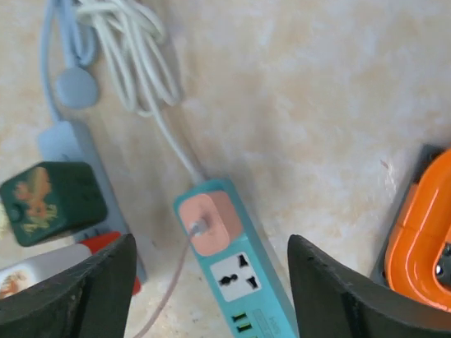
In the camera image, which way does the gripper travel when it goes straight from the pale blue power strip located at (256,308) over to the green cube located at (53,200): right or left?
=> left
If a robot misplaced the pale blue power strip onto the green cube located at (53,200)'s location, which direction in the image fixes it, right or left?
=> right
